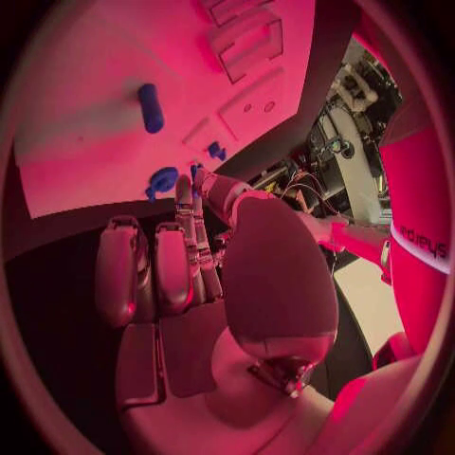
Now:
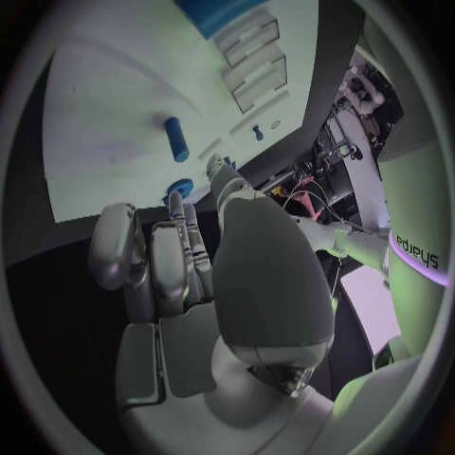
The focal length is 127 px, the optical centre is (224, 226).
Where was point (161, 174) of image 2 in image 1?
[141, 160]
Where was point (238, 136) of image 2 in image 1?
[227, 116]
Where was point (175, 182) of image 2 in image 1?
[158, 171]
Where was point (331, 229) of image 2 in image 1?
[327, 223]
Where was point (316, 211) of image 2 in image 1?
[309, 207]
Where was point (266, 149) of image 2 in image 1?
[260, 136]
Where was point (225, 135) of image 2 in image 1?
[212, 113]
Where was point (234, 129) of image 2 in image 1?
[223, 107]
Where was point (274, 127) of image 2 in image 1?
[268, 109]
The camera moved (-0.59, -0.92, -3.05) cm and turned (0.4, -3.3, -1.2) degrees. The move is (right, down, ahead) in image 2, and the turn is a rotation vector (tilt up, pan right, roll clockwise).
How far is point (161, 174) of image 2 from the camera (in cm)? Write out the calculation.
In image 1: (141, 160)
Lens distortion: too large to triangulate
Depth ≈ 19.4 cm
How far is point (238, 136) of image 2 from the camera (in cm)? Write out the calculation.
In image 1: (227, 116)
Lens distortion: too large to triangulate
Depth ≈ 20.2 cm
